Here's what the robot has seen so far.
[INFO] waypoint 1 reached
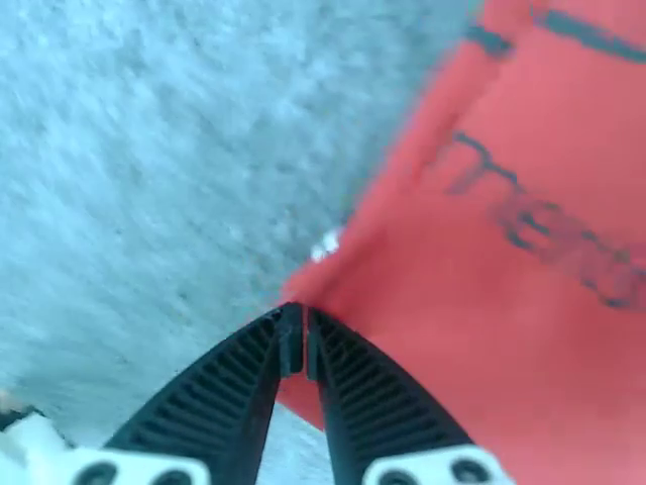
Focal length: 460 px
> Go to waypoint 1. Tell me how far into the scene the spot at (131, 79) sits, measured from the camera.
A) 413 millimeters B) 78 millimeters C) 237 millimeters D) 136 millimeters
D
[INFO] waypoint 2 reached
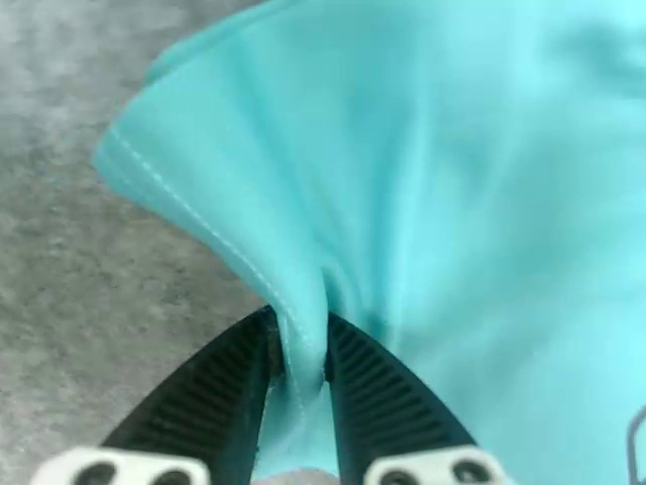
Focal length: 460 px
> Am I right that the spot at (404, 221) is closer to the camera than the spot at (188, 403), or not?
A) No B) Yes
A
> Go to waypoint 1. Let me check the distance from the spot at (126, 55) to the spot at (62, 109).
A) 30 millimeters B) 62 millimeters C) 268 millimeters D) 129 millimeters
A
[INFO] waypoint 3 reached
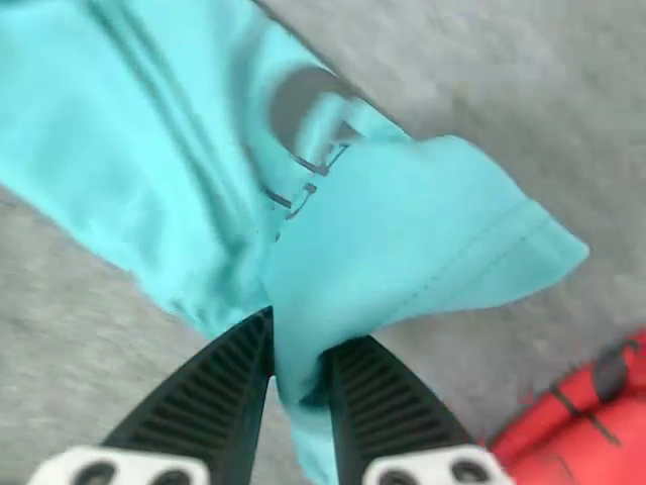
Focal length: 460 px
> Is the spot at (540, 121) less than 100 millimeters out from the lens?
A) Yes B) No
B
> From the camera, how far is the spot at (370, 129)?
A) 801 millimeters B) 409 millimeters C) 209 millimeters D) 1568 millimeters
C
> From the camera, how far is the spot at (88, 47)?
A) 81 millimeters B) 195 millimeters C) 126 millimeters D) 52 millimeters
B
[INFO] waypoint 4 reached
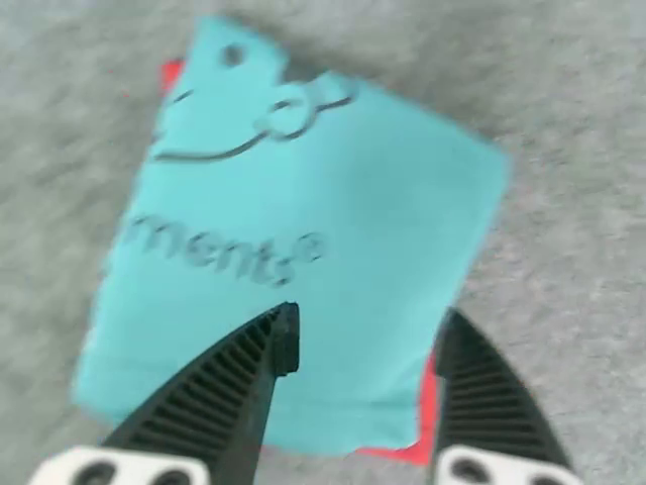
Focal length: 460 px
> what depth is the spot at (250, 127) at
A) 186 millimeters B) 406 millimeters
A
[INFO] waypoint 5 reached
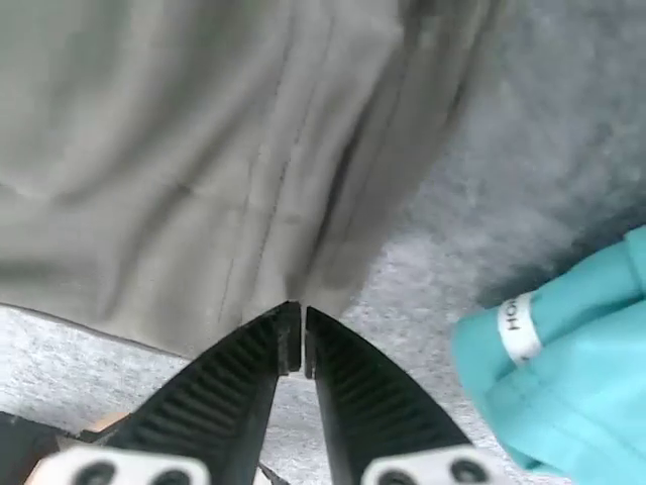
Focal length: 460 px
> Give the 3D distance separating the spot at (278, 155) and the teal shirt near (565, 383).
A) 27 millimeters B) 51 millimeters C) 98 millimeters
C
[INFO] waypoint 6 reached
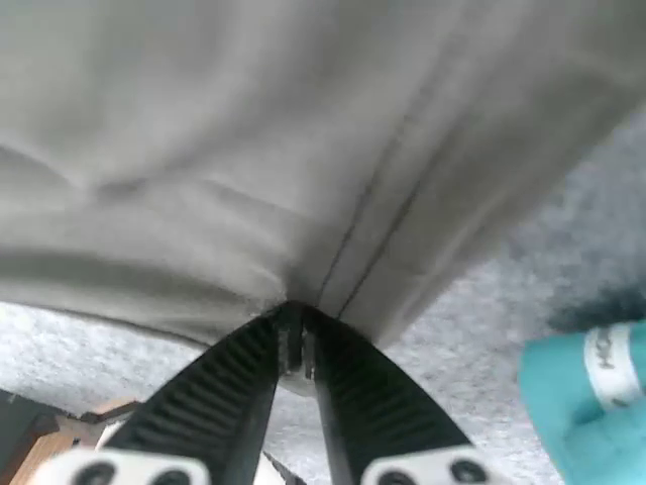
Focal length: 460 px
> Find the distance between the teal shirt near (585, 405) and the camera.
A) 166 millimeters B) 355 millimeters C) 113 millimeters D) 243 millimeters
C
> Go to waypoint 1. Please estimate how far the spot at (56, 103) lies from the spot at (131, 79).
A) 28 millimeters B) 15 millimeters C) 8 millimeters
A
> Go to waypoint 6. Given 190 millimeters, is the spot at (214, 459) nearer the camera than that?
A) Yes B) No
A
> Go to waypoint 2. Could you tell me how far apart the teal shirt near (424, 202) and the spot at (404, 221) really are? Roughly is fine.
8 millimeters
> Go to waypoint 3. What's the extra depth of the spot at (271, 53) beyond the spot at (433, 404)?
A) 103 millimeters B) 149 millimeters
A
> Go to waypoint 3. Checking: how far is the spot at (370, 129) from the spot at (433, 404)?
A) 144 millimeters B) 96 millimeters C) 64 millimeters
A
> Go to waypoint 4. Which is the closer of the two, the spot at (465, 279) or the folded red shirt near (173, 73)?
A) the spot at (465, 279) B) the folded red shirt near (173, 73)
B
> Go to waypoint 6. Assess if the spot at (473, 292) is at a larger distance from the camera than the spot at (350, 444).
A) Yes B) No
A
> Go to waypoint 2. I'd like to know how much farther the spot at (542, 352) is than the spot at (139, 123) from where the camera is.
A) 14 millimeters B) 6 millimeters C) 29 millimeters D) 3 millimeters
C
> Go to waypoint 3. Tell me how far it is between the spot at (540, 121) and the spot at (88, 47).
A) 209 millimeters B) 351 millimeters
A
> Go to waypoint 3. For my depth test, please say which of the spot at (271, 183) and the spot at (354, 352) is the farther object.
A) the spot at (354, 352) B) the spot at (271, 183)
B
